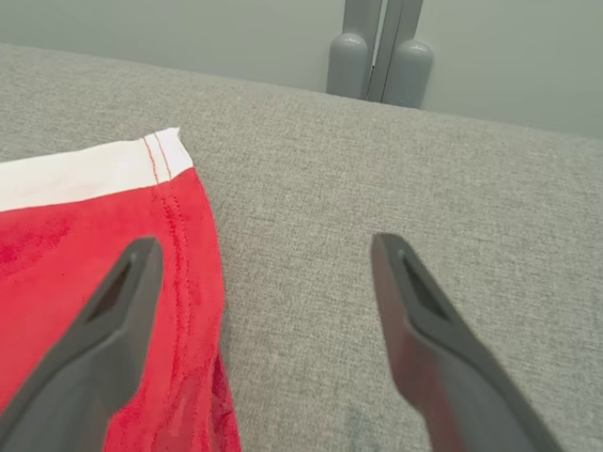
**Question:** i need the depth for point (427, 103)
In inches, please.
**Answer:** 23.8

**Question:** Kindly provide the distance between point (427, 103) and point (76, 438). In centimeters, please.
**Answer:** 58.6

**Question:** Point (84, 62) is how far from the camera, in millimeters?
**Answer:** 324

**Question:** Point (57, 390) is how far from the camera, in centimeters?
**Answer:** 6.9

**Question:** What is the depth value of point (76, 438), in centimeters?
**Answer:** 6.7

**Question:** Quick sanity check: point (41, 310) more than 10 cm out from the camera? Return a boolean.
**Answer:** true

